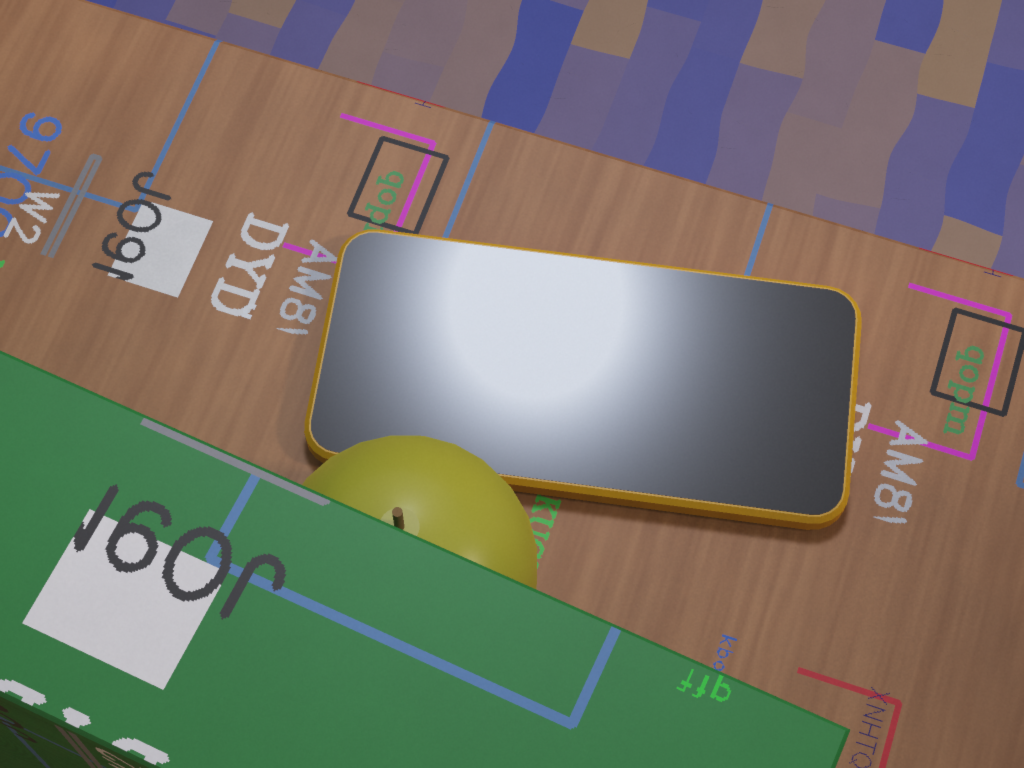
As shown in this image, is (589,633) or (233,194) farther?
(233,194)

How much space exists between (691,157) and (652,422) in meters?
1.095

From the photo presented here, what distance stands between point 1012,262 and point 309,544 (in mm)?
1311

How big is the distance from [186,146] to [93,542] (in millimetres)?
261

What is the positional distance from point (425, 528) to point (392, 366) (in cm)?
8.8

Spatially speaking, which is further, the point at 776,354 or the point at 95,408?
the point at 776,354

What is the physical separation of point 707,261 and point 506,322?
6.5cm

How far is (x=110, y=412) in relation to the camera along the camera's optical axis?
1.155 feet

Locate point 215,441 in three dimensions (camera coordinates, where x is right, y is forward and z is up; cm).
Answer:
(-8.4, 54.2, -1.6)

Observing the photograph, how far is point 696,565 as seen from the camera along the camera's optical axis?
527 millimetres

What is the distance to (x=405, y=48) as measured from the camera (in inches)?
64.93

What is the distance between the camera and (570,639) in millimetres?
335

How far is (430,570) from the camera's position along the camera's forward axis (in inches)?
13.38

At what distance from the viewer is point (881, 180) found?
5.244 feet

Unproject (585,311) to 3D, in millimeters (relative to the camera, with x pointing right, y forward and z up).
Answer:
(21, 550, 21)

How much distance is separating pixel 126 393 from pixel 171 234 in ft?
0.172

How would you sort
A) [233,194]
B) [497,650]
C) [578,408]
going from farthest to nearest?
[233,194] > [578,408] > [497,650]

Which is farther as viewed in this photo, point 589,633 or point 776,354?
point 776,354

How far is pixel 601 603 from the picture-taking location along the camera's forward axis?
52.3 cm

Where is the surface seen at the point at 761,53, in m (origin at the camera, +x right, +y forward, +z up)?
(0.215, 1.649, 0.284)

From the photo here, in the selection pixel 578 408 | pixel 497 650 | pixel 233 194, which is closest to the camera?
pixel 497 650

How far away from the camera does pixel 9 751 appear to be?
0.401 metres

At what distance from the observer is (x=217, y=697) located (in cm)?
33.0
